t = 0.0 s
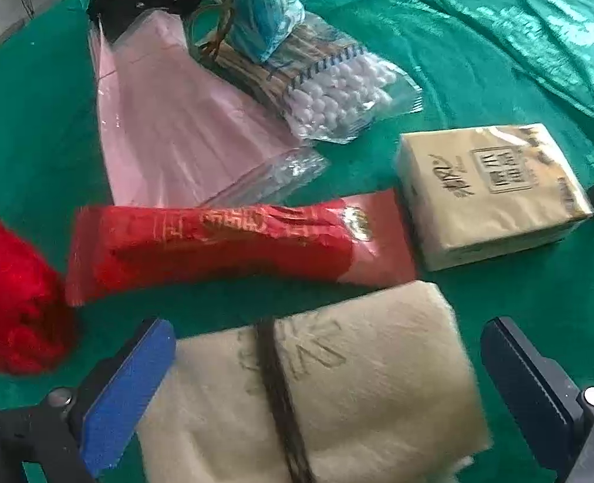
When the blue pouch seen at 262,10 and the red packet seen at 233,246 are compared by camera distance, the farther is the blue pouch.
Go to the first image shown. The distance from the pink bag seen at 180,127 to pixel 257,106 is 1.6 inches.
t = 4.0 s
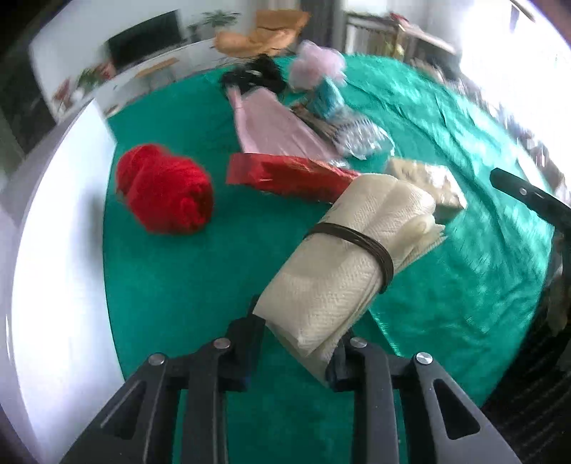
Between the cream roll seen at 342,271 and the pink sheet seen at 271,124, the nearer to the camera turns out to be the cream roll.
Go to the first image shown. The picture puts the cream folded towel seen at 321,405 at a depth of 3.6 inches.
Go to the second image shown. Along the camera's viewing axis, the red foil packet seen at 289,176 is 5.4 inches out.
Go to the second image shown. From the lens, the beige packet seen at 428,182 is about 5.7 inches away.
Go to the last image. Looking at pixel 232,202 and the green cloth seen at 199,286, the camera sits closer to the green cloth seen at 199,286.
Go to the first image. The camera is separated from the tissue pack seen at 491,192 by 4.8 inches.
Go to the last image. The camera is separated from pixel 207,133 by 8.6 inches.
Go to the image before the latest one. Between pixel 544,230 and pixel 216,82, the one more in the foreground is pixel 544,230.
